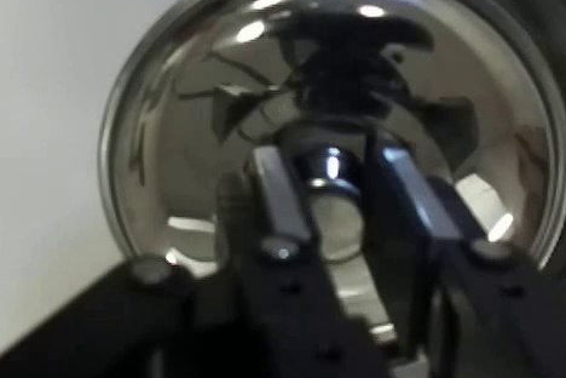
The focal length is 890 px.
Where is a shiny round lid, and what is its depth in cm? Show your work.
Pixel: (339, 39)
Edges: (106, 114), (560, 99)
Span in pixels = sqrt((560 - 106)^2 + (114 - 99)^2) = 454 px
Physical span ≈ 9.1 cm
Depth = focal length * physical span / span in pixels = 890 * 9.1 / 454 = 17.8 cm
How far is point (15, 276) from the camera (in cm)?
26.6
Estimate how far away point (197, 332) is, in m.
0.116
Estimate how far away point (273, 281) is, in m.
0.121
